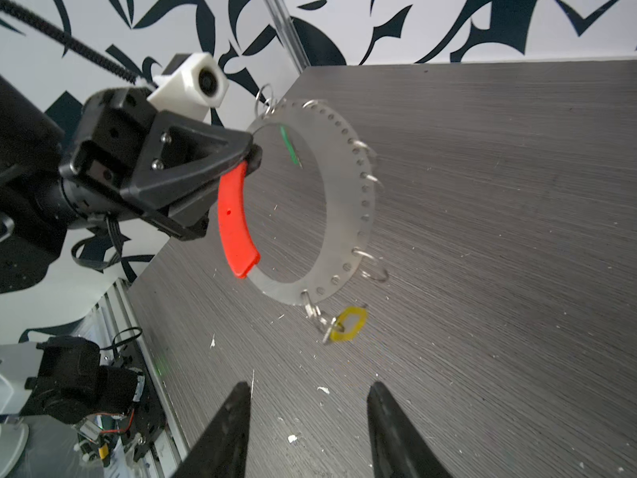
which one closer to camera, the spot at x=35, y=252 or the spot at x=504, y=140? The spot at x=35, y=252
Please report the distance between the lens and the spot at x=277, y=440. 30.7cm
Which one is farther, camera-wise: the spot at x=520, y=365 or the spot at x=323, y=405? The spot at x=323, y=405
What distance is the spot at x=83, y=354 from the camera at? 35.6cm
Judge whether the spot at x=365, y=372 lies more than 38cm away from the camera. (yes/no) No
